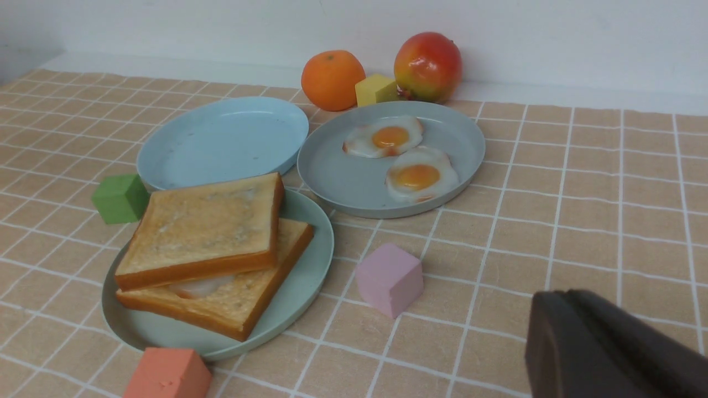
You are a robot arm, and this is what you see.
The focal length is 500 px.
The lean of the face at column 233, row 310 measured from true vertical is 87 degrees.
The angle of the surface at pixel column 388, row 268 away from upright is 88 degrees.
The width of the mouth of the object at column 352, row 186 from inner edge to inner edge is 17.1 centimetres.
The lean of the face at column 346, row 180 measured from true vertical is 89 degrees.
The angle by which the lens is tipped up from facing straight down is 51 degrees.
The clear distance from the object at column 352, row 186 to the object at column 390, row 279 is 6.2 centimetres.
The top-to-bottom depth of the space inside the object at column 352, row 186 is 1.6 centimetres.
